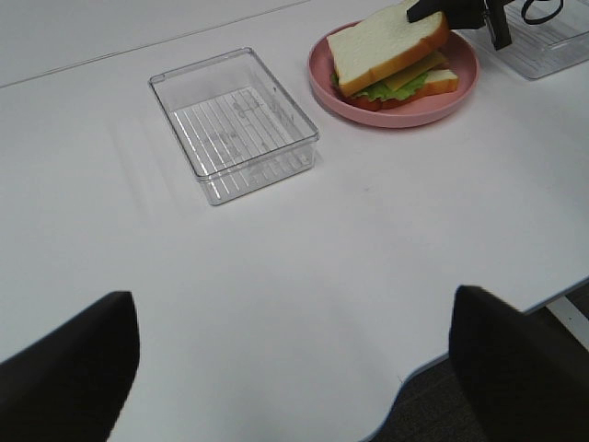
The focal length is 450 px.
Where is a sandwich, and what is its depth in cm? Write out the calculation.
Pixel: (389, 63)
Edges: (334, 71), (445, 41)
Size in the image = sqrt((445 - 334)**2 + (71 - 41)**2) = 115 px
Physical size ~ 12.6 cm
Depth = focal length * physical size / size in the image = 450 * 12.6 / 115 = 49.3 cm
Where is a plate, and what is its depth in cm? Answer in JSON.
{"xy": [424, 110], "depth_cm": 53.9}
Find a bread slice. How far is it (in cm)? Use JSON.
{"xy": [373, 50], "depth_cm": 53.4}
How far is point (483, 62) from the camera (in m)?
0.61
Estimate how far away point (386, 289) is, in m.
0.40
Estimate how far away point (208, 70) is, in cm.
55.8
